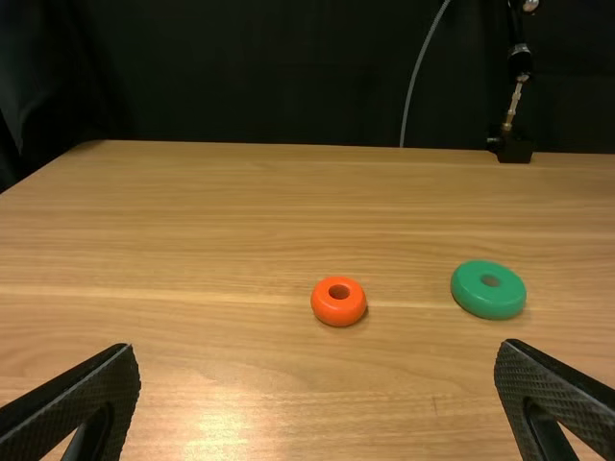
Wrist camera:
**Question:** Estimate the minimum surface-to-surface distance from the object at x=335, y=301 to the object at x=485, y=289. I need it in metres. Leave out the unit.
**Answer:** 0.077

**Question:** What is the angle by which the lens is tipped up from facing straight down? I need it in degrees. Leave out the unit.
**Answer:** 56

